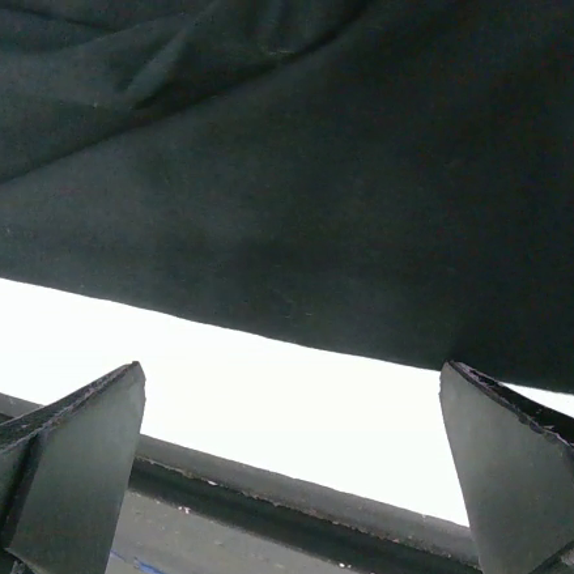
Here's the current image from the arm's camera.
[request] Robot, how far forward along the gripper's axis is the black cloth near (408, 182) from your fingertips? Measure in millimeters. Reply in plain English.
[reply] Looks like 37 mm.
[request] is the black cloth more right than the gripper fingers
[reply] yes
